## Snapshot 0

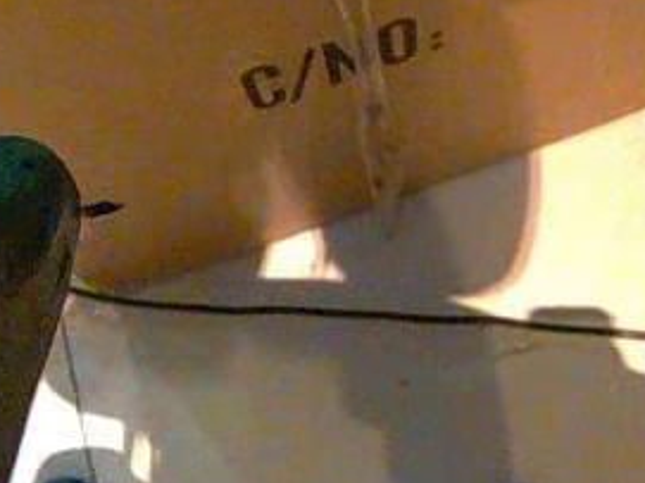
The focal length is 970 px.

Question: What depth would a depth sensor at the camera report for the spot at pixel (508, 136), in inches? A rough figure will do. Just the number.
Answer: 29

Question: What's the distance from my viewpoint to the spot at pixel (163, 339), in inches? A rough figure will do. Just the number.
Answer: 30

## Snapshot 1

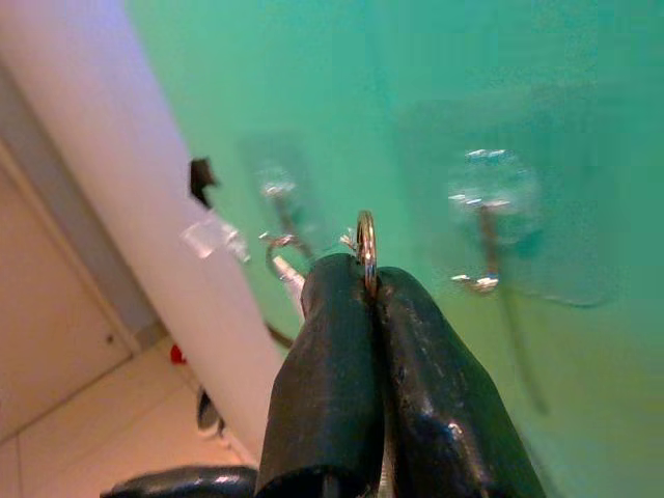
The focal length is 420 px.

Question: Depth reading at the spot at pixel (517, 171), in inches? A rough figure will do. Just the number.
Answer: 4

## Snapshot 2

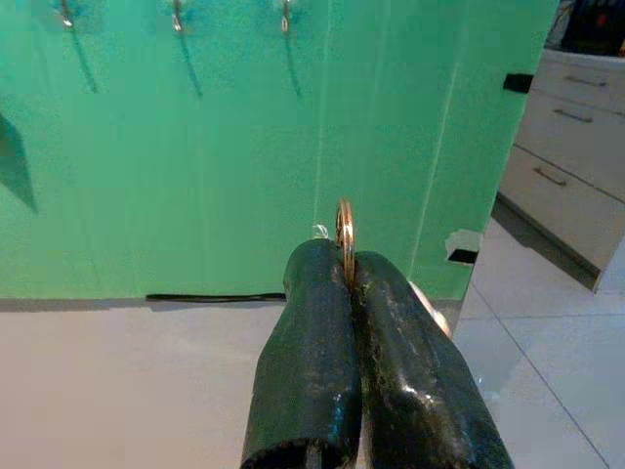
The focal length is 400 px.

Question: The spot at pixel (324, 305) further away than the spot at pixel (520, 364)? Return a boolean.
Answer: False

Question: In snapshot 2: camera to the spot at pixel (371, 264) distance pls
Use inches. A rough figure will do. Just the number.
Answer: 3

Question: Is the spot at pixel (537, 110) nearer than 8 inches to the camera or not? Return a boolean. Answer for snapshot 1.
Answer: True

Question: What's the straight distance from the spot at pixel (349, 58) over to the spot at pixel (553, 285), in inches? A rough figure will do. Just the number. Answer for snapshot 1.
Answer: 3

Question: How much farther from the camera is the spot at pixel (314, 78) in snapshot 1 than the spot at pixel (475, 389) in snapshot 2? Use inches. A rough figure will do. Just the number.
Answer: 3

